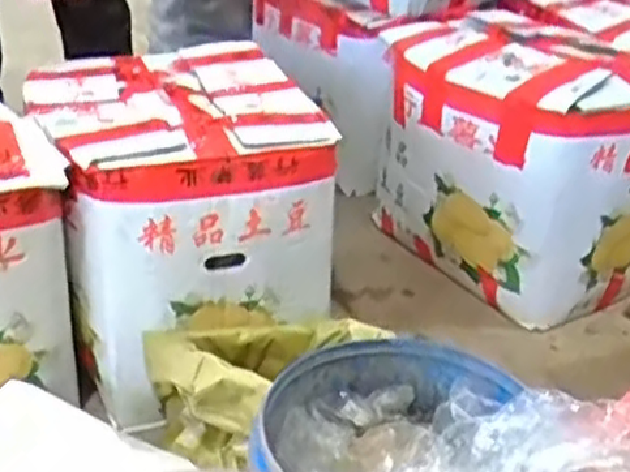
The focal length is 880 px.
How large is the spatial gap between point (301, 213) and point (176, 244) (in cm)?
15.5

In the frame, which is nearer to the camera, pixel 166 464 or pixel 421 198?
pixel 166 464

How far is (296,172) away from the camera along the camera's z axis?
1.036m

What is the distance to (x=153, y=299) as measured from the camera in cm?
104.5

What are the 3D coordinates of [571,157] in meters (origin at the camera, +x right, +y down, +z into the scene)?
(0.355, -0.109, 1.220)

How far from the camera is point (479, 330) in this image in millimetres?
1396

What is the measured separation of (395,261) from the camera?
154.8 cm

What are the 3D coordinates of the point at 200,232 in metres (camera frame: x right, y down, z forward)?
(-0.133, -0.004, 1.019)

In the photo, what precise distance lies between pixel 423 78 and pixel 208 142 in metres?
0.476

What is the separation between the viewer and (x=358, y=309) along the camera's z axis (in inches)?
56.97

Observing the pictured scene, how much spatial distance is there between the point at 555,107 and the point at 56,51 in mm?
1029

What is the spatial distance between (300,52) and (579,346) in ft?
2.666

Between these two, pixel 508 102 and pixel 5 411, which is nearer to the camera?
pixel 5 411

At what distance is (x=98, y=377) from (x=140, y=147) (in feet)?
1.009

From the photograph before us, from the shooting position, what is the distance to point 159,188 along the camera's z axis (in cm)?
99.4

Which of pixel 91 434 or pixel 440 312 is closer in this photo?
pixel 91 434

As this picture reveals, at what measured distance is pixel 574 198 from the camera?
4.200ft

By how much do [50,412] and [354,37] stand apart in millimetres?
878

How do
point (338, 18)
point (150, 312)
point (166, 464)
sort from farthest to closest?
point (338, 18)
point (150, 312)
point (166, 464)

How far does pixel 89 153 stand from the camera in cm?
100.3

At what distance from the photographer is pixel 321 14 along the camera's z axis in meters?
1.661

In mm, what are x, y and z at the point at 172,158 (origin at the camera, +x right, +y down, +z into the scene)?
(-161, -88, 1001)

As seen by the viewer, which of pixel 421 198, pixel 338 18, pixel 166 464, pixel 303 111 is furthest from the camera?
pixel 338 18
